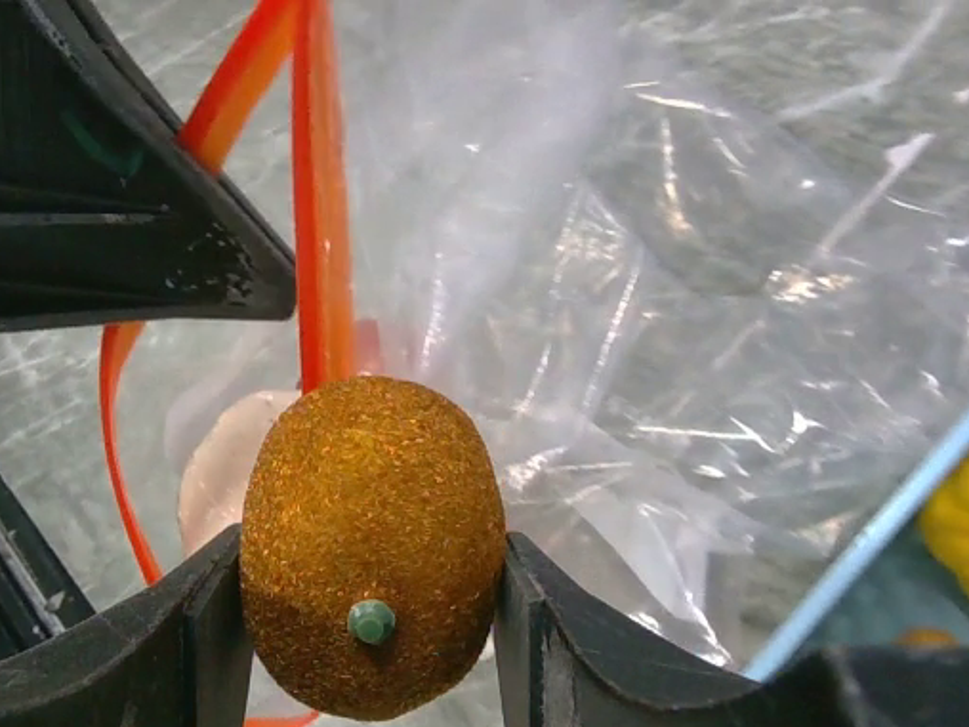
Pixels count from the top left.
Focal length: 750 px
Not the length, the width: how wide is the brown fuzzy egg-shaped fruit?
about 1.7 inches
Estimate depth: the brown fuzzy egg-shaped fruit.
about 4.5 inches
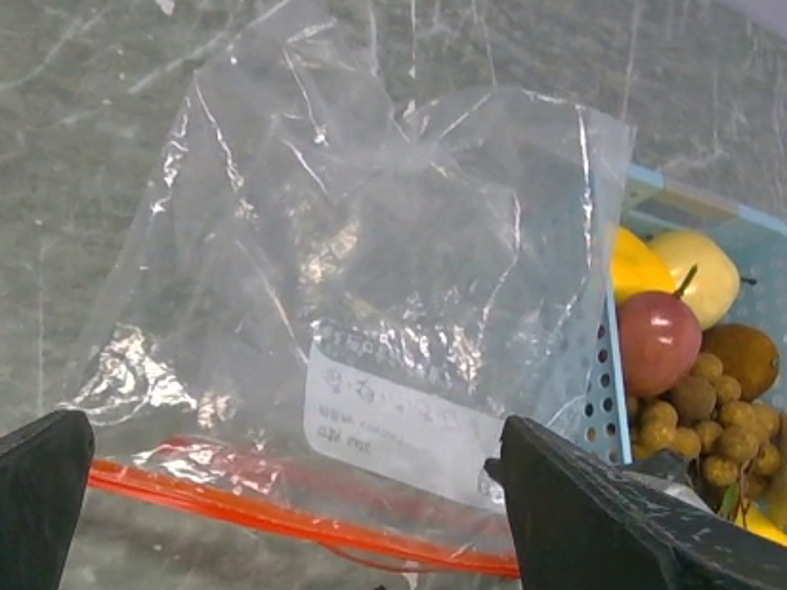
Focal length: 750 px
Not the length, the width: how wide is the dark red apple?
about 1.9 inches
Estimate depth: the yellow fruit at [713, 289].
about 20.1 inches
